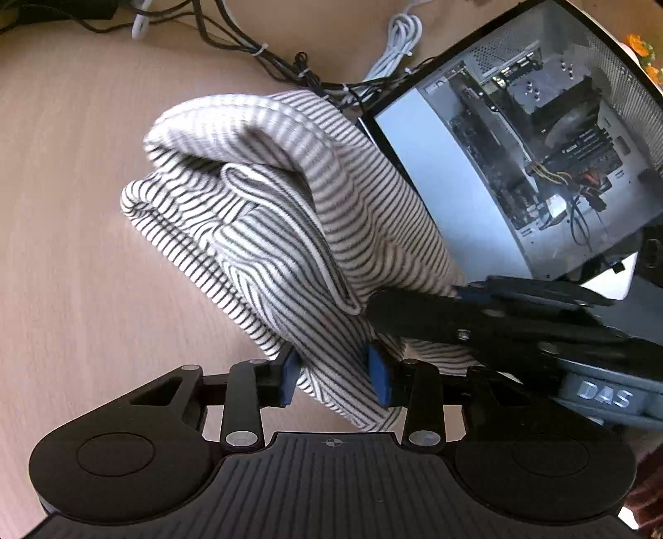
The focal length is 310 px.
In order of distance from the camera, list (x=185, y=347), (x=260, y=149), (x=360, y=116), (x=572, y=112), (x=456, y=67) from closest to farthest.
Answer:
1. (x=260, y=149)
2. (x=185, y=347)
3. (x=572, y=112)
4. (x=456, y=67)
5. (x=360, y=116)

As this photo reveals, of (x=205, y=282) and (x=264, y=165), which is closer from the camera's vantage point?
(x=264, y=165)

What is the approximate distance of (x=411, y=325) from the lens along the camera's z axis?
11.3 cm

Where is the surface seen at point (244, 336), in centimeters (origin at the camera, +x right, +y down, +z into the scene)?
(-4.7, 3.4, 16.3)

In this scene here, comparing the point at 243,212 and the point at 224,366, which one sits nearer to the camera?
the point at 243,212

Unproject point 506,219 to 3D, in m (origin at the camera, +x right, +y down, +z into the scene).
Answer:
(0.204, -0.064, 0.316)

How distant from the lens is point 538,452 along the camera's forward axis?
0.047 metres

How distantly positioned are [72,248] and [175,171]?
0.066 meters

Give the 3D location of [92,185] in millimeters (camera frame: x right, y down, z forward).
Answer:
(-129, -48, 125)

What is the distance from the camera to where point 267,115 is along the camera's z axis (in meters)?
0.095

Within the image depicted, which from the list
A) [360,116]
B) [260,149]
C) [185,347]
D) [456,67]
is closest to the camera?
[260,149]

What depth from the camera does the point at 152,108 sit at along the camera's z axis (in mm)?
176

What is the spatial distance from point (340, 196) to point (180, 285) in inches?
3.78

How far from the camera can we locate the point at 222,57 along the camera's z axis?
26.8 centimetres

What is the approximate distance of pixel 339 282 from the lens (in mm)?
128

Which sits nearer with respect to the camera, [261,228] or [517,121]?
[261,228]

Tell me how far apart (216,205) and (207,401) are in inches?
2.91

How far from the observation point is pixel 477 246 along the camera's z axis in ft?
1.121

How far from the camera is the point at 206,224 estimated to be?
0.390 ft

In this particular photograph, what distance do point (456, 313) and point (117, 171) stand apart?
18.8 centimetres

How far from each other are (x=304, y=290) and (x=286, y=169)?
1.90 inches

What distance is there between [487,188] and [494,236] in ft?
0.197

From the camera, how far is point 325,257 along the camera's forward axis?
124 mm
